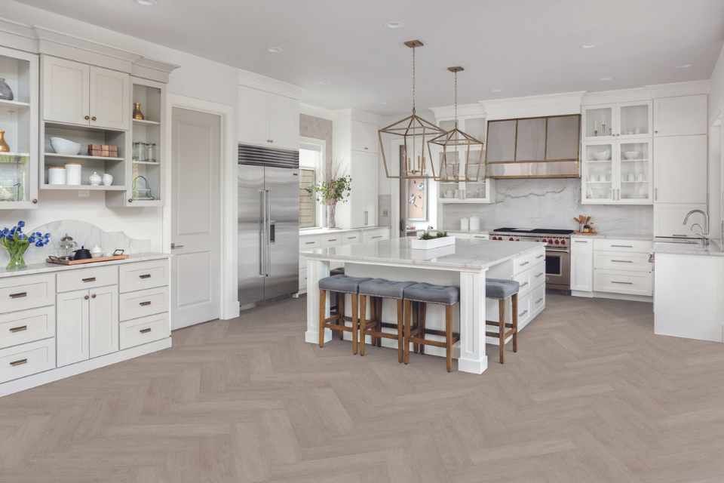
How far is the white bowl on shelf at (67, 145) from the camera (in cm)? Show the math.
Endpoints: (50, 144), (80, 148)
Real size ~ 24.1 cm
Size in pixels = sqrt((80 - 50)**2 + (148 - 144)**2) = 30 px
Focal length ~ 520 px
Depth = focal length * real size / size in pixels = 520 * 24.1 / 30 = 417.7 cm
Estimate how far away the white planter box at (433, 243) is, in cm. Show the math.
Endpoints: (410, 245), (455, 241)
Real size ~ 39.9 cm
Size in pixels = sqrt((455 - 410)**2 + (245 - 241)**2) = 45 px
Depth = focal length * real size / size in pixels = 520 * 39.9 / 45 = 461.1 cm
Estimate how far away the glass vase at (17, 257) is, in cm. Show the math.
Endpoints: (17, 244), (17, 270)
Real size ~ 19.1 cm
Size in pixels = 270 - 244 = 26 px
Depth = focal length * real size / size in pixels = 520 * 19.1 / 26 = 382.0 cm
